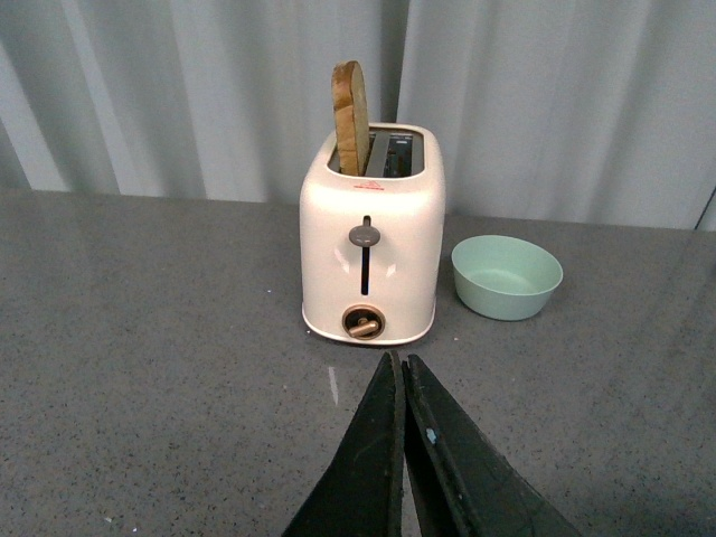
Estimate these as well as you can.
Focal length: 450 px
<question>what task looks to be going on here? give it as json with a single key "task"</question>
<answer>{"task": "putting bread in or taking it out of a toaster"}</answer>
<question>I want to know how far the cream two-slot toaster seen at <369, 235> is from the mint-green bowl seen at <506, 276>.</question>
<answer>10.7 in or so.</answer>
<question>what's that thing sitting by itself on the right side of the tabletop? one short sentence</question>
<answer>it's a small mint-green bowl.</answer>
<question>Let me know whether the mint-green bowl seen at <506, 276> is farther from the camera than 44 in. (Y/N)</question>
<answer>N</answer>
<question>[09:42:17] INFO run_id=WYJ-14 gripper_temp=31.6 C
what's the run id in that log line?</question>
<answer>it's WYJ-14</answer>
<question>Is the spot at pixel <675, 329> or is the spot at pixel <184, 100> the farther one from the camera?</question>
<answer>The spot at pixel <184, 100> sits farther back.</answer>
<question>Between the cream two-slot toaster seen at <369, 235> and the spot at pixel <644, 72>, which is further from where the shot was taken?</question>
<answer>That would be the spot at pixel <644, 72>.</answer>
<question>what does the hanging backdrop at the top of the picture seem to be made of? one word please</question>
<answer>fabric</answer>
